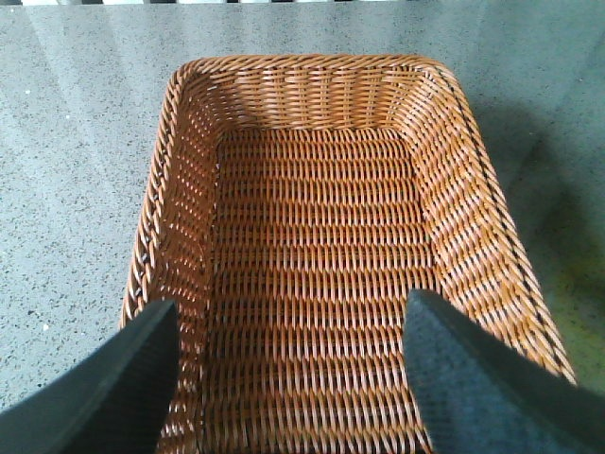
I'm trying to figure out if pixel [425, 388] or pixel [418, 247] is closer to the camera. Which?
pixel [425, 388]
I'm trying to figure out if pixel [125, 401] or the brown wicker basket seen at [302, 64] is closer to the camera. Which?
pixel [125, 401]
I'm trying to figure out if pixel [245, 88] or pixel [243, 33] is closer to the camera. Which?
pixel [245, 88]
